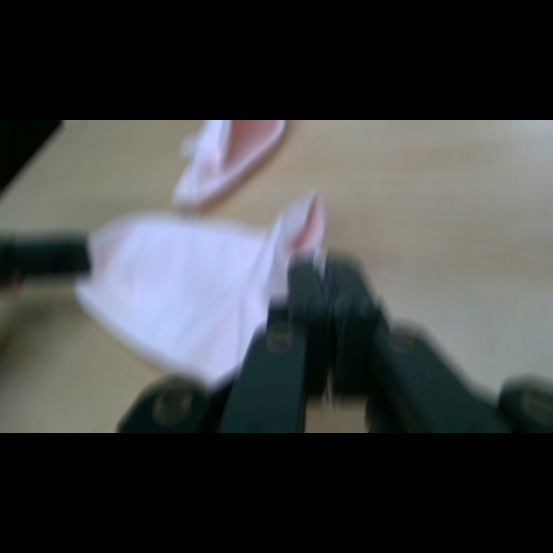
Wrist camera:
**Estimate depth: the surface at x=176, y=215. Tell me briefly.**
The surface at x=176, y=215 is at a depth of 24.9cm.

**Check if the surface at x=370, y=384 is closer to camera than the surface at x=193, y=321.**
yes

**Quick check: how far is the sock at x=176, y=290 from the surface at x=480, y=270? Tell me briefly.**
From the sock at x=176, y=290 to the surface at x=480, y=270 it is 15.0cm.

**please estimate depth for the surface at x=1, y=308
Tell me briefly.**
The z-distance from the camera to the surface at x=1, y=308 is 30.0cm.

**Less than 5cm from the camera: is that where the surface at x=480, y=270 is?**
no

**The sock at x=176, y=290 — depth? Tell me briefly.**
From the lens, the sock at x=176, y=290 is about 18.9cm away.

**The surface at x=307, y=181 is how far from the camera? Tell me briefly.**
The estimated depth of the surface at x=307, y=181 from the camera is 20.3cm.

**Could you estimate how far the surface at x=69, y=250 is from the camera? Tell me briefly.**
Along the camera's viewing axis, the surface at x=69, y=250 is 21.0cm out.

